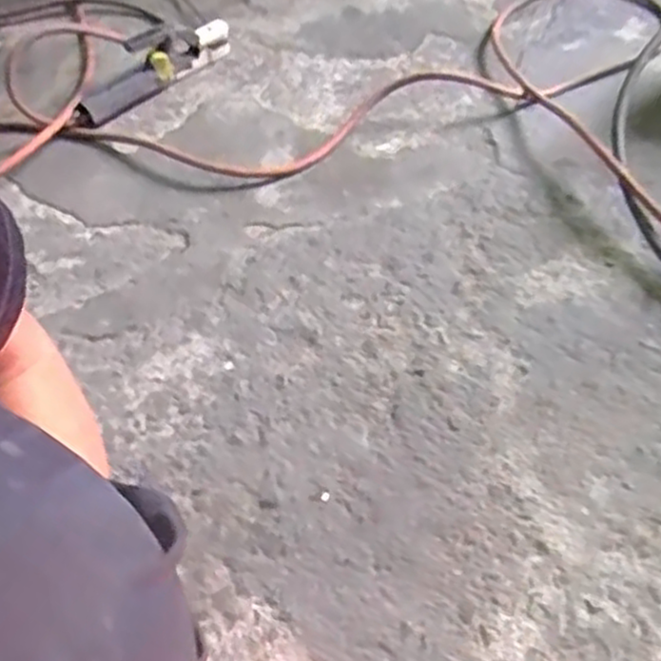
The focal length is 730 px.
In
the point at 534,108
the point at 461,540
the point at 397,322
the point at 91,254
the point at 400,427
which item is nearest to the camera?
the point at 461,540

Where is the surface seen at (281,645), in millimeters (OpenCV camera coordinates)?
(-38, 239, 546)

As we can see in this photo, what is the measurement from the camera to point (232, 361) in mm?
685

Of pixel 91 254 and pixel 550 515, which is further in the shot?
pixel 91 254

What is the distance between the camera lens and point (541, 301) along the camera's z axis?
2.356ft

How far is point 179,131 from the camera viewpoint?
0.93 meters

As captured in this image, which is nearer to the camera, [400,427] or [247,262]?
[400,427]

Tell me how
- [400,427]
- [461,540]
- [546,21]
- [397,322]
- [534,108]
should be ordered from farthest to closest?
[546,21], [534,108], [397,322], [400,427], [461,540]

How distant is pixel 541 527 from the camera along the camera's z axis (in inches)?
23.31

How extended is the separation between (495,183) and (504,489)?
37.4cm

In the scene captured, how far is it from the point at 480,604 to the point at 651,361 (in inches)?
11.37

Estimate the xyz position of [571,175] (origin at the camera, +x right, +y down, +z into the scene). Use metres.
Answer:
(0.273, -0.176, 0.828)

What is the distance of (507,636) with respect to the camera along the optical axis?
1.787ft

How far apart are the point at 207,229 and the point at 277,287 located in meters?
0.12

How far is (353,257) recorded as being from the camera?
753 mm

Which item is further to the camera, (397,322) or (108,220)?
(108,220)

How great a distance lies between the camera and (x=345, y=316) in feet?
2.33

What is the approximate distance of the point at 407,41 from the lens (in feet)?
3.50

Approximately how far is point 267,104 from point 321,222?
24.4 cm

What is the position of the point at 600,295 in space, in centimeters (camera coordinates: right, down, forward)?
(27.0, -3.5, 72.1)

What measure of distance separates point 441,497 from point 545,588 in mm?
110

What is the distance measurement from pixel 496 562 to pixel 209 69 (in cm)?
74.3

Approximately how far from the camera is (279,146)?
2.923 ft
